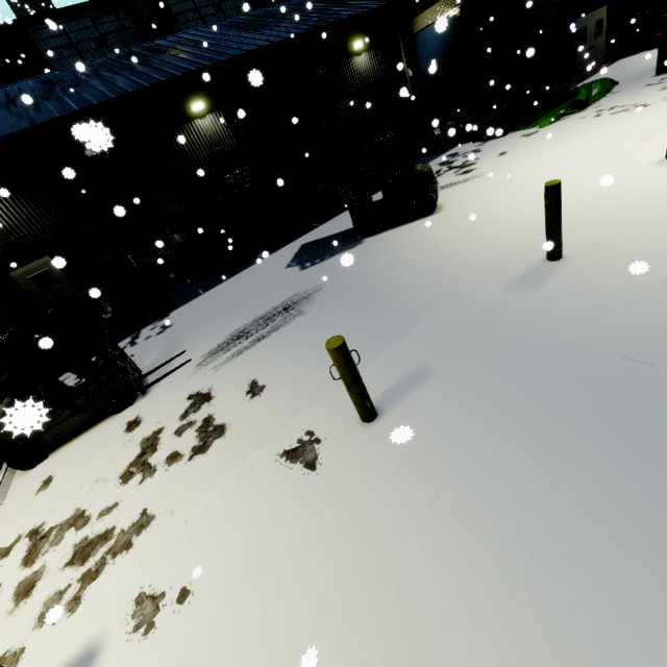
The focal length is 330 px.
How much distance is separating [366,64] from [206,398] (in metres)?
20.7

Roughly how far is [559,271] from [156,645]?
20.7 ft

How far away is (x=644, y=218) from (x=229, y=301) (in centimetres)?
908

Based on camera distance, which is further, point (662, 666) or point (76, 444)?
point (76, 444)

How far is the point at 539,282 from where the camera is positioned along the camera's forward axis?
4840 mm

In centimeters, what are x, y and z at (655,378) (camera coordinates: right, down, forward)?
(295, 42, 306)

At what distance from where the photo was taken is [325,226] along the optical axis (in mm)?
12516

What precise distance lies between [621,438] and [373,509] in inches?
85.7

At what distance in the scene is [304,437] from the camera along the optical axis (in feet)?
13.4

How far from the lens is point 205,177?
1598 centimetres

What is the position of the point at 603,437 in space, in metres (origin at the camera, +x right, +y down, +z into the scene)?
(2.29, 0.88, 2.82)

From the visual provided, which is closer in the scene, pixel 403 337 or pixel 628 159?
pixel 403 337

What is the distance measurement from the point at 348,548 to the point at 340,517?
290mm

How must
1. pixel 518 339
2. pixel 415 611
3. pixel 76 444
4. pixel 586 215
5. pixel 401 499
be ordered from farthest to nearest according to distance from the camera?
pixel 76 444, pixel 586 215, pixel 518 339, pixel 401 499, pixel 415 611

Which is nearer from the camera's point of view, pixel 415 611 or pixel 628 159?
pixel 415 611

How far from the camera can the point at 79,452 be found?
6.01m

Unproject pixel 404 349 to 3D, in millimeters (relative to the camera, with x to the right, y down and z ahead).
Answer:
(1011, 229, 4723)

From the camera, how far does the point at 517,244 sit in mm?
6246

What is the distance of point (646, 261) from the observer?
438cm

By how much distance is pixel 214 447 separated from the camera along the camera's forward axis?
4.79m

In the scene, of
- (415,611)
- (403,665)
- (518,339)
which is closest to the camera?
(403,665)

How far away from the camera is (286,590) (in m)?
2.78

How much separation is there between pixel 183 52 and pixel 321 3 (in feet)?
21.8
